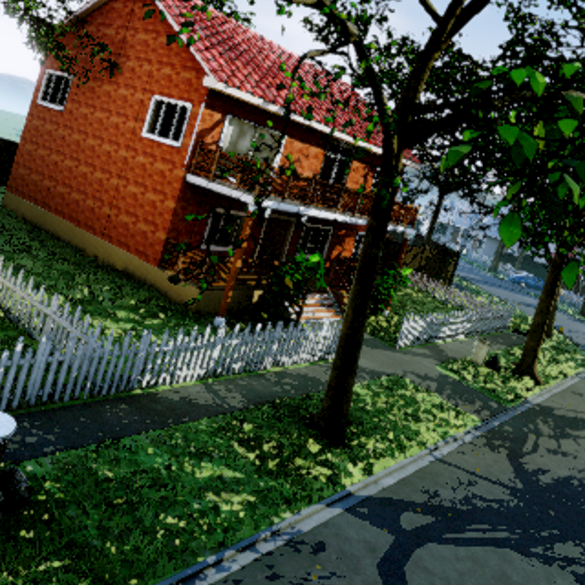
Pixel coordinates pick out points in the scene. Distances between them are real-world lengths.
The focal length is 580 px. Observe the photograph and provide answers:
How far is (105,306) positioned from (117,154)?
634 cm

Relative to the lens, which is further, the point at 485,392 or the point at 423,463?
the point at 485,392

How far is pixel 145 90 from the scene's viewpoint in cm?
1912

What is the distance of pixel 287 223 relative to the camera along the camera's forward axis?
2300 cm

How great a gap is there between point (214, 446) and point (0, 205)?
1870 centimetres

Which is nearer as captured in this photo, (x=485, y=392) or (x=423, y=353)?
(x=485, y=392)

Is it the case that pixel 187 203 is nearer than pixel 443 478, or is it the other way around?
pixel 443 478

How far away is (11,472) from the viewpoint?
7991 mm

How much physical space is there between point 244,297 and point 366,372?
4.53 metres

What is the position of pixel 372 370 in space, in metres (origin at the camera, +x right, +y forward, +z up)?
(2.36, 17.42, -2.09)

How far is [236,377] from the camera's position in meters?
14.2

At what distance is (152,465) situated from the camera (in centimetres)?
980

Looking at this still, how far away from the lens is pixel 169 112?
24.0 meters

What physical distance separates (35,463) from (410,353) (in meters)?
13.5

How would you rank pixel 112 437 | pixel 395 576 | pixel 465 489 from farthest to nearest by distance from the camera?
pixel 465 489 > pixel 112 437 > pixel 395 576

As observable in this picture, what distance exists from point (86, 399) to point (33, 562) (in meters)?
4.06

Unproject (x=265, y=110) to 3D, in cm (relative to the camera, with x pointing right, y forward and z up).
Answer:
(-89, 1933, 627)

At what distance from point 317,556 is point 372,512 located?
1.75 m

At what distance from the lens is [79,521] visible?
8293 mm

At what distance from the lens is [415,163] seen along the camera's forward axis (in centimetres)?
2687

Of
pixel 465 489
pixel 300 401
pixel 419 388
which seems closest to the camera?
pixel 465 489

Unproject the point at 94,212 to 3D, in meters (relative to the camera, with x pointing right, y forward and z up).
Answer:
(-6.72, 20.56, 2.89)

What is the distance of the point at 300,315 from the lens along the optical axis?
64.1 feet
